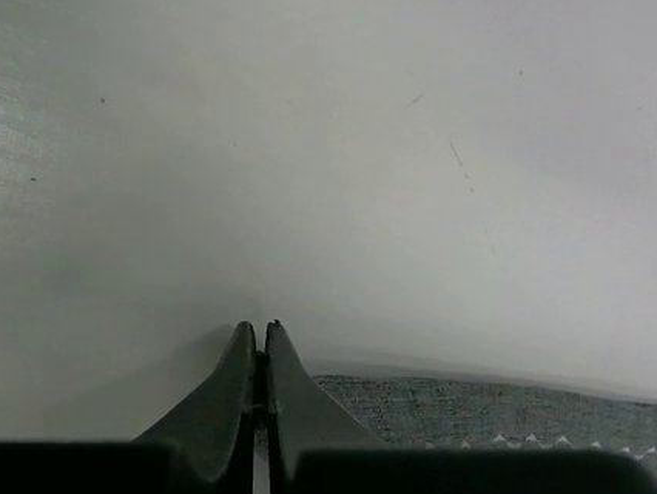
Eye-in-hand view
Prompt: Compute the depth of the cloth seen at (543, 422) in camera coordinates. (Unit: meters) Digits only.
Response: 0.228

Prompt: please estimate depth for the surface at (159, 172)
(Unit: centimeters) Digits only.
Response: 13.6

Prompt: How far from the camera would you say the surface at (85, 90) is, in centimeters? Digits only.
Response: 12.5

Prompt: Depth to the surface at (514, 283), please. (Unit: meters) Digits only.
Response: 0.220

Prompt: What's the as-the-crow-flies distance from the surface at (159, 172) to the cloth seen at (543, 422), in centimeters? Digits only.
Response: 16.9

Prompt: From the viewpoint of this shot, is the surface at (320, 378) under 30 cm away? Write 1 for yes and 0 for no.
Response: 1

